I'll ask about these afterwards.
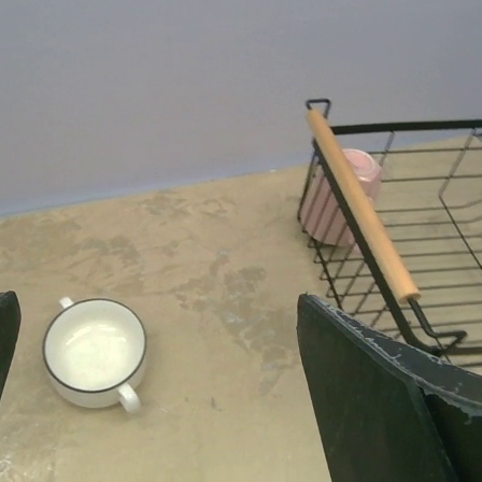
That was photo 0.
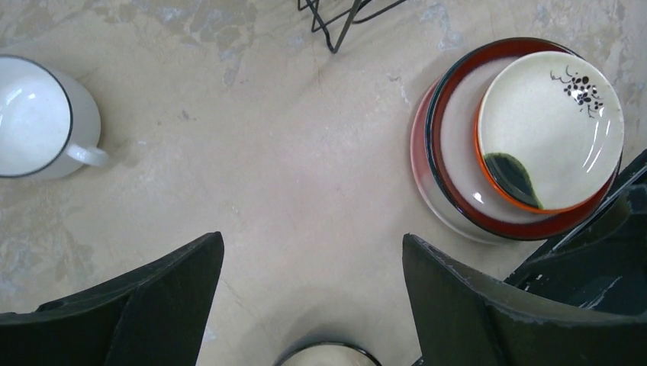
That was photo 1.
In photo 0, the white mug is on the left.
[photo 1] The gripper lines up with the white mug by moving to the left.
